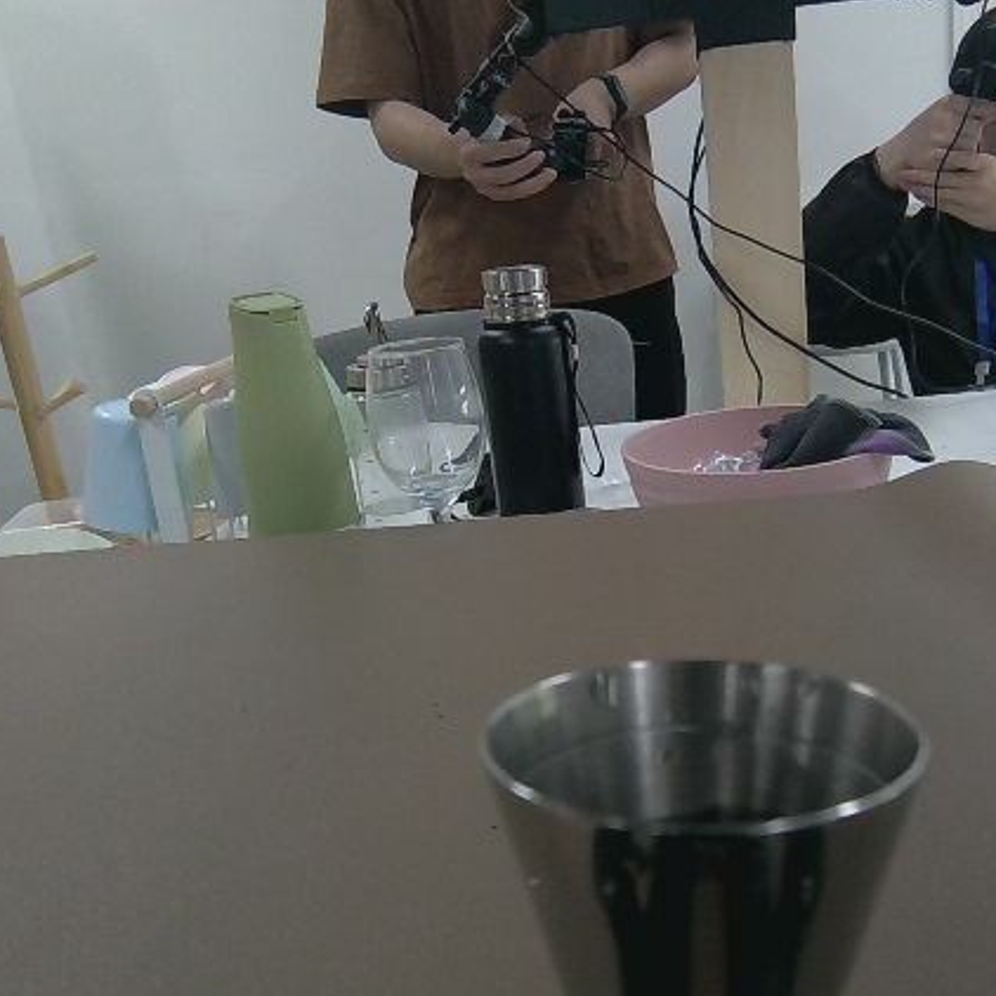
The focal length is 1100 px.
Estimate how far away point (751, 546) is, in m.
0.55
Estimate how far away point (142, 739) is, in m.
0.41
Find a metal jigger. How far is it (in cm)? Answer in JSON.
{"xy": [699, 808], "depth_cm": 13.3}
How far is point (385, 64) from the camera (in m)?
1.48
